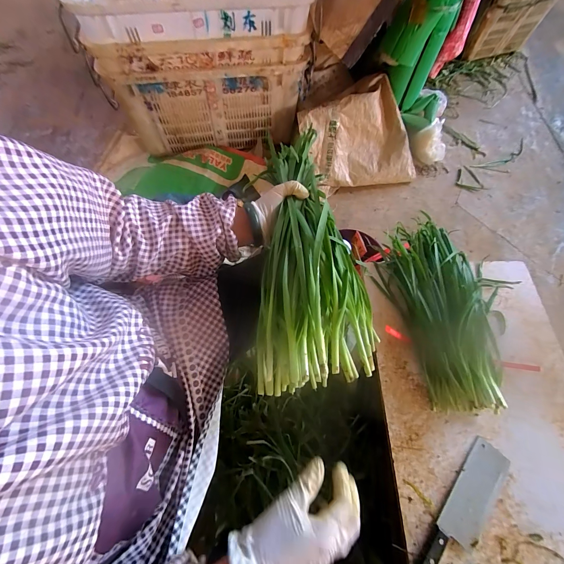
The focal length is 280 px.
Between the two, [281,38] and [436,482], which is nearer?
[436,482]

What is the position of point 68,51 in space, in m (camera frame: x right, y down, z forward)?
(-1.077, -1.162, 1.434)

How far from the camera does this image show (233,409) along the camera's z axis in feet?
2.438

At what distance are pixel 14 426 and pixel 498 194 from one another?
1.632 metres

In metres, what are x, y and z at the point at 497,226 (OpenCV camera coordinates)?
(0.891, -0.231, 1.178)

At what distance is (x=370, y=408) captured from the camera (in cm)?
68.6

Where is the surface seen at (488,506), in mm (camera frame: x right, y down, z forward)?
(355, 388, 491)

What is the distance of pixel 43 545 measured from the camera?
190 millimetres

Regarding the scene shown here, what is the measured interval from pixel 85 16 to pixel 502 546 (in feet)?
4.617

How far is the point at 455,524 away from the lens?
0.473 metres

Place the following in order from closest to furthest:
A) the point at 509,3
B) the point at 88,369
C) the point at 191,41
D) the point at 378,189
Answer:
the point at 88,369
the point at 191,41
the point at 378,189
the point at 509,3

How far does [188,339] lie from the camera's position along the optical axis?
0.441 m

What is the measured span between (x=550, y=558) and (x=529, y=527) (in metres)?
0.043

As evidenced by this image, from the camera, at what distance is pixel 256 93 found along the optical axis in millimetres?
1013

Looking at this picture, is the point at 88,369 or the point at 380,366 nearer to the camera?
the point at 88,369

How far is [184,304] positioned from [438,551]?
564mm

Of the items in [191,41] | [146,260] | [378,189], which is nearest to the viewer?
[146,260]

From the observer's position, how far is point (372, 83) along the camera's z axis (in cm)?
112.1

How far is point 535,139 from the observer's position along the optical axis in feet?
4.754

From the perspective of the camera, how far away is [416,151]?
1.240 m

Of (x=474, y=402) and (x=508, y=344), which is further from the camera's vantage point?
(x=508, y=344)

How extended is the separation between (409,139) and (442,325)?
3.303ft

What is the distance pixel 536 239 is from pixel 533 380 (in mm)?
862
